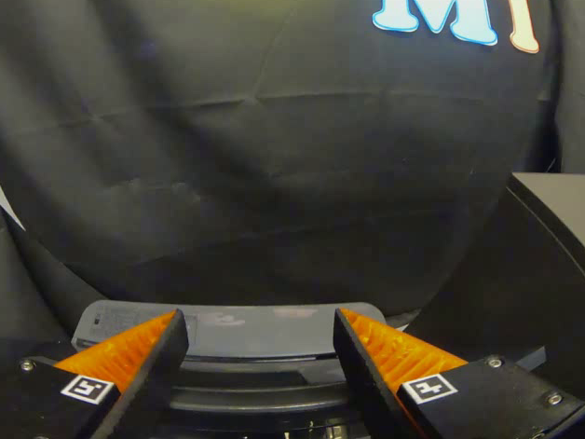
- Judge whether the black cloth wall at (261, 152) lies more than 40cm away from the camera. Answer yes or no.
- yes
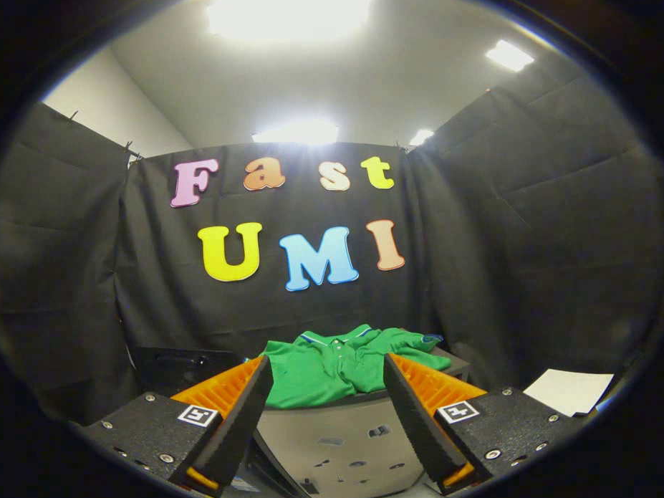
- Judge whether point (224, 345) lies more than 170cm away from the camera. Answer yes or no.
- no
